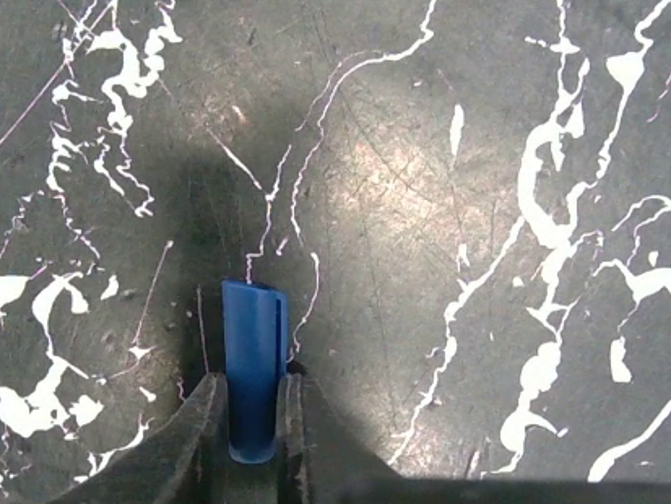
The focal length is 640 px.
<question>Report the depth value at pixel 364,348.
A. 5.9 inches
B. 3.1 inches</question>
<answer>A</answer>
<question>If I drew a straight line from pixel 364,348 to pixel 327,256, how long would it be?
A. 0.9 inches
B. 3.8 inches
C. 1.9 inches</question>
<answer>A</answer>
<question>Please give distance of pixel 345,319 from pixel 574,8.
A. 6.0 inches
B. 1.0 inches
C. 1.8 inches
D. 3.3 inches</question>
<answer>D</answer>
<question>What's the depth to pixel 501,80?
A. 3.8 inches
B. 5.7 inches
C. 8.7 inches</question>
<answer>B</answer>
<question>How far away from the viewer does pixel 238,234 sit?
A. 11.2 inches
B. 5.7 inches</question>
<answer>B</answer>
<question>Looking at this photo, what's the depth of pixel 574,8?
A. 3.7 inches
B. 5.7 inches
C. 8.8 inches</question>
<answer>B</answer>
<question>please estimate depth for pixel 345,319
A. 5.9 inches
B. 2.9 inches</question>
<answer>A</answer>
